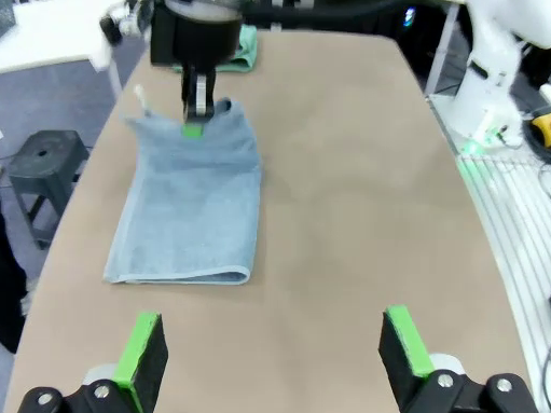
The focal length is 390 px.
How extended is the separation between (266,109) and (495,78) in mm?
508

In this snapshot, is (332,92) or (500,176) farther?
(500,176)

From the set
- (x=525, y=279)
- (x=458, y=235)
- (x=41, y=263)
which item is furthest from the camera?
(x=41, y=263)

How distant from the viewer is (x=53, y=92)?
233.5 centimetres

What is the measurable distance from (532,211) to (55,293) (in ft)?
2.903

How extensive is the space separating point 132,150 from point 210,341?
0.346 metres

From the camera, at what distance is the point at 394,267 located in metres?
0.464

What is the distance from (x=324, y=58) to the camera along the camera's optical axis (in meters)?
0.809

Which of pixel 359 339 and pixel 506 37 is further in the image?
pixel 506 37

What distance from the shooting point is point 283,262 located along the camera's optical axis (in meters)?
0.466

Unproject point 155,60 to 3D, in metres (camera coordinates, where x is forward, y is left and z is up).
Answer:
(0.355, 0.117, 0.144)

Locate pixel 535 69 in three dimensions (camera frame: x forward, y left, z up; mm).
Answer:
(2603, -2153, 1142)

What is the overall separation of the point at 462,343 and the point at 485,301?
0.071m

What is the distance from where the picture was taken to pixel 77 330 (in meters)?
0.392

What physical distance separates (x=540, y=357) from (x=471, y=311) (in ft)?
0.837

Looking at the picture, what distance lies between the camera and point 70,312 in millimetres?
407

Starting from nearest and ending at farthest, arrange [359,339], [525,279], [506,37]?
[359,339]
[525,279]
[506,37]

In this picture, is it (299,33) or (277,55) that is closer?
(277,55)

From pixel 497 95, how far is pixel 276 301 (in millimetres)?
698

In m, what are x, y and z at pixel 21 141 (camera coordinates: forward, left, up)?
(1.987, 1.527, 0.395)

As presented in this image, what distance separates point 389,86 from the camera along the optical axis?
742 mm

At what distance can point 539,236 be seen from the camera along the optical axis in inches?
26.72

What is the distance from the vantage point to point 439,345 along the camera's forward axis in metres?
0.395
